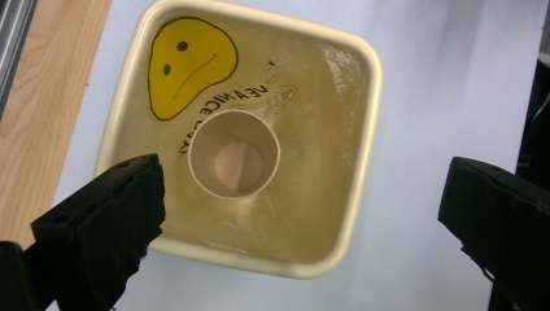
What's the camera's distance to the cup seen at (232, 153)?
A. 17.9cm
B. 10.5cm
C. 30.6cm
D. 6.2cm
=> C
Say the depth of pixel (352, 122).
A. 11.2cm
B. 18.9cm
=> B
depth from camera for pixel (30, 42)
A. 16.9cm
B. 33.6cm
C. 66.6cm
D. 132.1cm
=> B
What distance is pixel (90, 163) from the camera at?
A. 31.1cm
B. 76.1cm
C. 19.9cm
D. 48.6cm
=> A
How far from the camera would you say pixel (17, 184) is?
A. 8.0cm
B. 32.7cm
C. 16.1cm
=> B
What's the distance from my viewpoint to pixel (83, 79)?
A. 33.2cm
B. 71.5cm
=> A
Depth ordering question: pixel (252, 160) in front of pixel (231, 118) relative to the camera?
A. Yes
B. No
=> B
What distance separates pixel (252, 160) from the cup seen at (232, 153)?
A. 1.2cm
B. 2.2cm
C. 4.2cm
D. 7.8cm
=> B
